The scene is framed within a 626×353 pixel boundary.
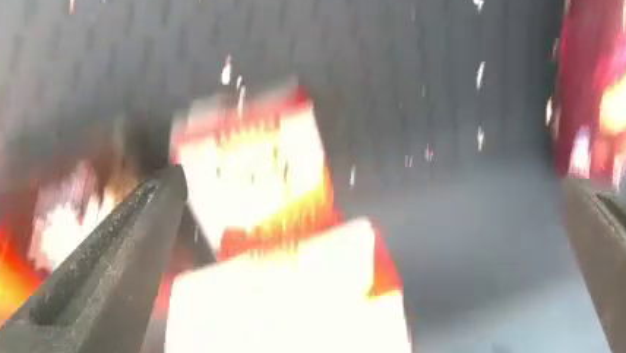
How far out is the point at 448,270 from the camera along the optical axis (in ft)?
1.187

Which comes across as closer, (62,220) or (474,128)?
(62,220)

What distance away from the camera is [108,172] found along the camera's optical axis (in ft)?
1.041

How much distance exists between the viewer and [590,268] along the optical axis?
9.8 centimetres

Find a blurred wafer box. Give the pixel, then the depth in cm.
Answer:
(290,340), 18.7 cm

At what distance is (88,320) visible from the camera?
7.5cm

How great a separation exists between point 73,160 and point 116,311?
25.6 centimetres

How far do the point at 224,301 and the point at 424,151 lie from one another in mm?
284

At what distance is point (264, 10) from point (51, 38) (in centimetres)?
13.5

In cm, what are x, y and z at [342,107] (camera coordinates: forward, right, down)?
(39.3, 2.5, -5.5)

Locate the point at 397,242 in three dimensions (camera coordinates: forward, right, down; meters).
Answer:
(0.394, 0.071, 0.055)

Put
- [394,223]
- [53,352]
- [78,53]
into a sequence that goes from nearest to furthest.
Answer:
[53,352] → [78,53] → [394,223]

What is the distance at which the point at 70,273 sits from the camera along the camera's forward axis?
0.082 metres

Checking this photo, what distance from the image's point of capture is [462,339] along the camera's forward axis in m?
0.313

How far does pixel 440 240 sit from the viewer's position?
38.6 cm

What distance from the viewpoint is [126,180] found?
1.064ft

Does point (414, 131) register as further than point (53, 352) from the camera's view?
Yes

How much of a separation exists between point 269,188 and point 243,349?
0.589ft
